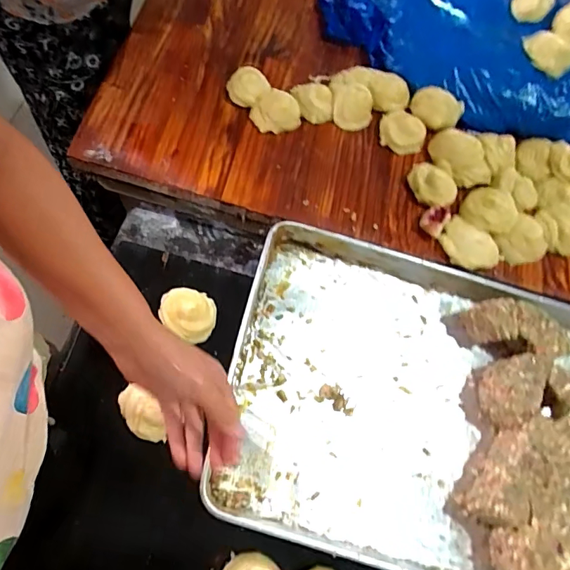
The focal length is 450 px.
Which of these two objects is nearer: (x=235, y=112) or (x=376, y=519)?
(x=376, y=519)

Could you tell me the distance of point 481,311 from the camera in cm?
69.4

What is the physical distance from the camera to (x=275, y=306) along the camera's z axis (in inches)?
26.18

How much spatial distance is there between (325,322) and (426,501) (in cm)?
26.0

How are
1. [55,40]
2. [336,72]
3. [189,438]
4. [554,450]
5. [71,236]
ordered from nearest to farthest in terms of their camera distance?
[71,236]
[189,438]
[554,450]
[55,40]
[336,72]

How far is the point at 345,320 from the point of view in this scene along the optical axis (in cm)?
69.9

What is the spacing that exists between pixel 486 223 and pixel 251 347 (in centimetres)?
41.9

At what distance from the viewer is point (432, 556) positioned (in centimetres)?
60.1

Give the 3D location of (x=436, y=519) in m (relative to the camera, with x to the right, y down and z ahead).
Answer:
(0.183, 0.297, 0.621)

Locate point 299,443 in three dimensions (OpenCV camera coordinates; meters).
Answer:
(0.011, 0.206, 0.606)

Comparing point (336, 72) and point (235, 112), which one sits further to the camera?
point (336, 72)

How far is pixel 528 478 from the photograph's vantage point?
61.2 cm

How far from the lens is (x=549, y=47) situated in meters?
0.855

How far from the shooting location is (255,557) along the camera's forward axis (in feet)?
1.738

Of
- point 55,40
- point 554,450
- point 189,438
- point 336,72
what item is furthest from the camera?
point 336,72

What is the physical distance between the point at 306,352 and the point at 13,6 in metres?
0.703

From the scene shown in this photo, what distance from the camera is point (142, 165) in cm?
68.1

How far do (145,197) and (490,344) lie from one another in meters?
0.572

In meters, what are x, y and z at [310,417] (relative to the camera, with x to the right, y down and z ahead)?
(0.026, 0.176, 0.623)

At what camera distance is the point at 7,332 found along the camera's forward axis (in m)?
0.272

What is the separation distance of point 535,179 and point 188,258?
60.5 centimetres

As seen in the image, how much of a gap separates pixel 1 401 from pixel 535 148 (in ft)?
2.919

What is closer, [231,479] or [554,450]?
[231,479]
